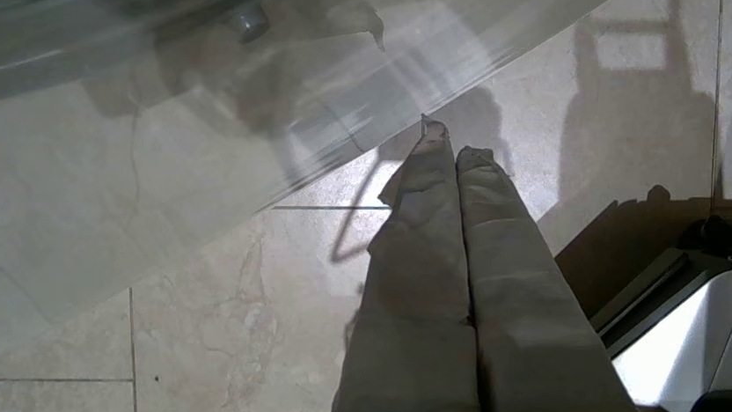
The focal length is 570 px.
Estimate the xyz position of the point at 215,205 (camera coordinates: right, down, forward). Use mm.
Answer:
(-169, -1, 661)

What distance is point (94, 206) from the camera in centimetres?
66.0

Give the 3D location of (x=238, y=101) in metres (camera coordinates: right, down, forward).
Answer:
(-0.140, -0.116, 0.639)

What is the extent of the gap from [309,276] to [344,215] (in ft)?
0.271

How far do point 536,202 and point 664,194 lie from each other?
149 millimetres

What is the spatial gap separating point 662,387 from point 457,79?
0.371 meters

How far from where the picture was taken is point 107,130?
64.4 cm

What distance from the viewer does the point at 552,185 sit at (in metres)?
0.641

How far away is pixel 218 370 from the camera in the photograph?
0.687 m

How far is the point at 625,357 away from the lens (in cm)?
40.7

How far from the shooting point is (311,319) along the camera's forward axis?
67.4 centimetres

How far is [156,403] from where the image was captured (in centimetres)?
69.5

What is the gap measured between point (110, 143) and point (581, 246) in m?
0.544

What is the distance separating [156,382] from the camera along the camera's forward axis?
69.2 centimetres

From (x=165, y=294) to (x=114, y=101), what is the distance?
225 millimetres

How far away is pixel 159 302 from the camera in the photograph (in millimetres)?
682

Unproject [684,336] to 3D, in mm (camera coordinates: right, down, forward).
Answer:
(232, 95, 400)

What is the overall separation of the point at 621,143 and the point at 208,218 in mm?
480
